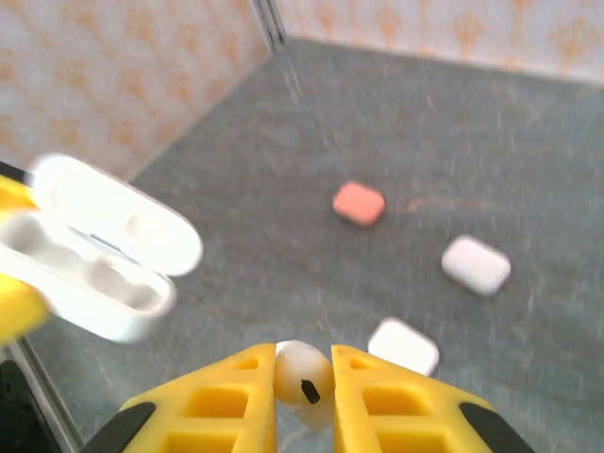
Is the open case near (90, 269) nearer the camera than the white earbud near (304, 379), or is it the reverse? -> the white earbud
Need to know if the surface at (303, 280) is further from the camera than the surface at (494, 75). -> no
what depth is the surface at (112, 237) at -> 129 millimetres
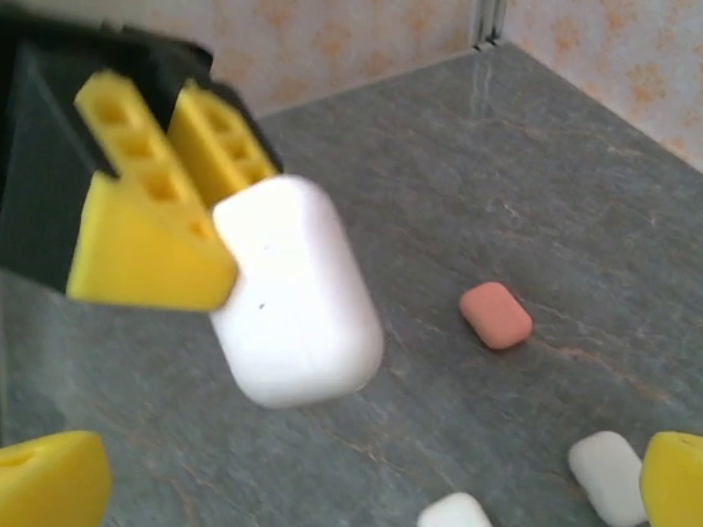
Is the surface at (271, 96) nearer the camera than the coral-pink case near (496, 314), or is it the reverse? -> the coral-pink case near (496, 314)
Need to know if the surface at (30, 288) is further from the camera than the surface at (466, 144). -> no
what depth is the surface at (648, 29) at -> 591 millimetres
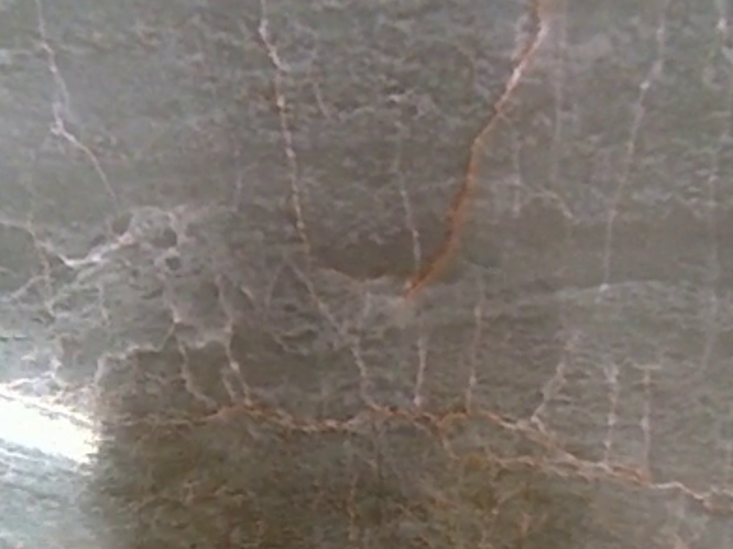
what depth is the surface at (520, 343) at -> 82 millimetres
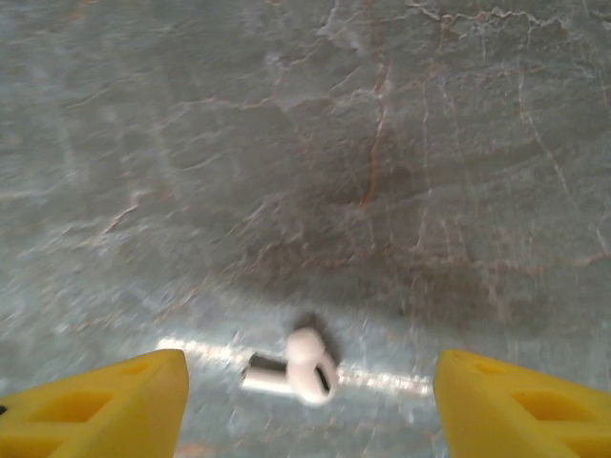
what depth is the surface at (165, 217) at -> 126 millimetres
